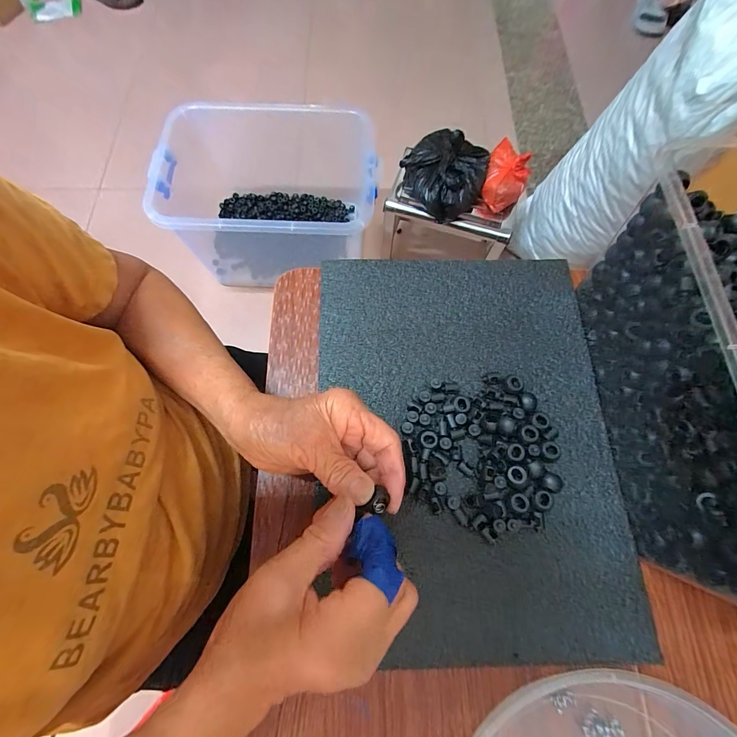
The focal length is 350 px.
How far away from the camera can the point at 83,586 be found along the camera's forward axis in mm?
212

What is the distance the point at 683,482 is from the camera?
22.9 cm

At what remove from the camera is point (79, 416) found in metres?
0.214

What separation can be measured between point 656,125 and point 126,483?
0.776 m

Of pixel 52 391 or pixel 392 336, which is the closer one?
pixel 52 391

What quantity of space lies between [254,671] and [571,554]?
0.770ft

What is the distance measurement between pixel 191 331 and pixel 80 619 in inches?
7.88

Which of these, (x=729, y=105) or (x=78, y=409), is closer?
(x=78, y=409)

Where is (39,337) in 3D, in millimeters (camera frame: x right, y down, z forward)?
(-187, -17, 199)

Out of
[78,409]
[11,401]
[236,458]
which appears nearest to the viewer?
[11,401]

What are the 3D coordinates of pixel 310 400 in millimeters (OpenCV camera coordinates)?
(-39, 22, 233)

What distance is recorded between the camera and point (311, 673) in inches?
6.07

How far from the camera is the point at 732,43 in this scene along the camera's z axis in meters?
0.424

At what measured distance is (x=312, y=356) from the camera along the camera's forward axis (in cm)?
32.9

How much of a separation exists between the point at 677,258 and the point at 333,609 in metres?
0.291

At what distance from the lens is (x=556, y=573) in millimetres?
267

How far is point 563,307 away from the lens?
13.47 inches

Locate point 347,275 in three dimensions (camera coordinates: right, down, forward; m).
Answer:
(-0.021, -0.091, 0.346)

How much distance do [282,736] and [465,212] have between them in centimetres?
85.9

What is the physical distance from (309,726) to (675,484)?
11.84 inches

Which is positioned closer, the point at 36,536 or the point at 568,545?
the point at 36,536

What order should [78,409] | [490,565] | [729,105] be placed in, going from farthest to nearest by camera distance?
[729,105] → [490,565] → [78,409]

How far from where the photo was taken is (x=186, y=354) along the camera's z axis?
10.80 inches
